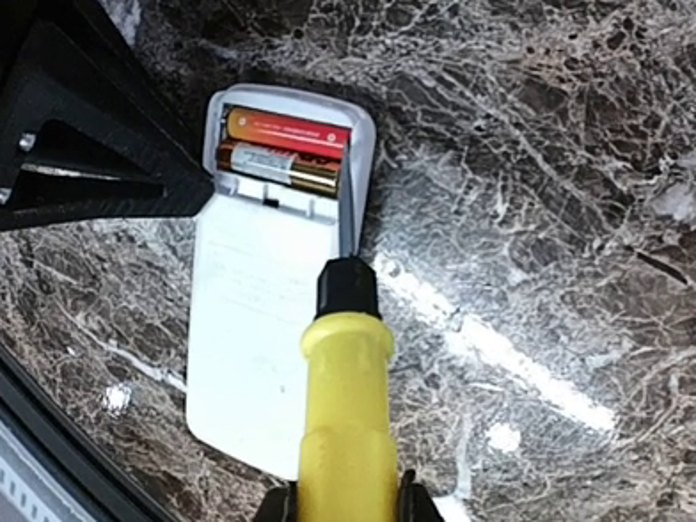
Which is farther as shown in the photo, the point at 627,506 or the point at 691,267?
the point at 627,506

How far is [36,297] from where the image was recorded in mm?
269

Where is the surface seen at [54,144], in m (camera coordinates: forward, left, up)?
(0.168, 0.090, 0.034)

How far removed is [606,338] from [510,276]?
1.37 inches

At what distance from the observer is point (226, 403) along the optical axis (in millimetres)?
209

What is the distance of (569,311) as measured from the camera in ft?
0.563

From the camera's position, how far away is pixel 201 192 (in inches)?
7.18

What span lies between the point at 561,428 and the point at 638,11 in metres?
0.127

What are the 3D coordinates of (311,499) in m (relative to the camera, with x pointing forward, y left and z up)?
(0.087, 0.005, -0.036)

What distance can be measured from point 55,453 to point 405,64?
10.92 inches

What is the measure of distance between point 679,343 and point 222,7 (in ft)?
0.587

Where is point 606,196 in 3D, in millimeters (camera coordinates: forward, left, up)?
(158, -72, 17)

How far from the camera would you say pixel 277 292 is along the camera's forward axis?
0.617 ft

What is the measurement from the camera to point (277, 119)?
0.177 m

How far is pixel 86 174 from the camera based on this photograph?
18.8 centimetres

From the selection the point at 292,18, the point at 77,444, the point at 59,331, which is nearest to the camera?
the point at 292,18

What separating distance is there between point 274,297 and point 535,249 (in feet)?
0.264

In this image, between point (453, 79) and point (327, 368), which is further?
point (453, 79)

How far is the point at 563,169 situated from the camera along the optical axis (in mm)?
161

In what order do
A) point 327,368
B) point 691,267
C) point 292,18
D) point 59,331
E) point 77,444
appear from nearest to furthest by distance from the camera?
point 327,368, point 691,267, point 292,18, point 59,331, point 77,444

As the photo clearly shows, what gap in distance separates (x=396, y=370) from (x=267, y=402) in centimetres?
4.5

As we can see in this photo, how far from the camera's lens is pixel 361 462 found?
0.094m

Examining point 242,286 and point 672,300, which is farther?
point 242,286
